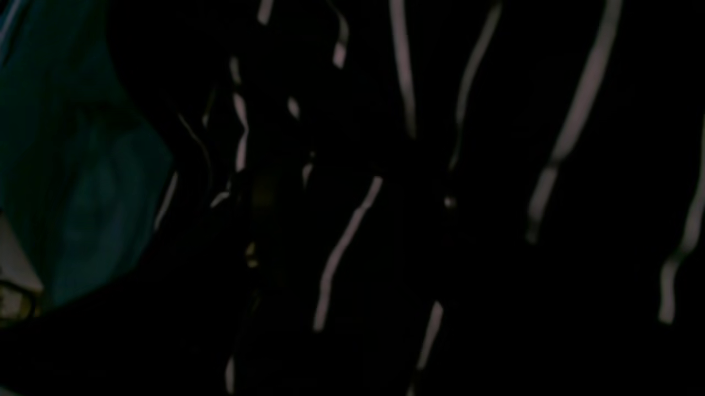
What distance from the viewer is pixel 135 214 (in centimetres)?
20.9

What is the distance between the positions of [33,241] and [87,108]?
0.129 meters

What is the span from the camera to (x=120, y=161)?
216 mm

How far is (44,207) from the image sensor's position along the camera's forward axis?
0.817 ft

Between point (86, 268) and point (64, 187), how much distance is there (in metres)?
0.069

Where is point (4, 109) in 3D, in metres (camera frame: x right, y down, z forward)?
(-0.310, -0.080, 0.262)

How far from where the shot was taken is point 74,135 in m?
0.233

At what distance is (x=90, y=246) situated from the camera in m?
0.224

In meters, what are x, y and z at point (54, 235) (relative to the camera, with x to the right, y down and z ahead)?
(-0.242, 0.030, 0.241)

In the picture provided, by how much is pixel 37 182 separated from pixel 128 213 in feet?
0.397

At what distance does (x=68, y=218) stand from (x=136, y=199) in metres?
0.079

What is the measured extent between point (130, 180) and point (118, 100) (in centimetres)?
5.9

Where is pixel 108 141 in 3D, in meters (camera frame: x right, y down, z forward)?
(-0.180, -0.042, 0.220)

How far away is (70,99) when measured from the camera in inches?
9.28

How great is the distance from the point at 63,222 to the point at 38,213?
0.041 meters

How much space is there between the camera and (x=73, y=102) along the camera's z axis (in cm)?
23.4

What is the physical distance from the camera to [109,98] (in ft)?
0.719

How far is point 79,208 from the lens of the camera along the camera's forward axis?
229mm
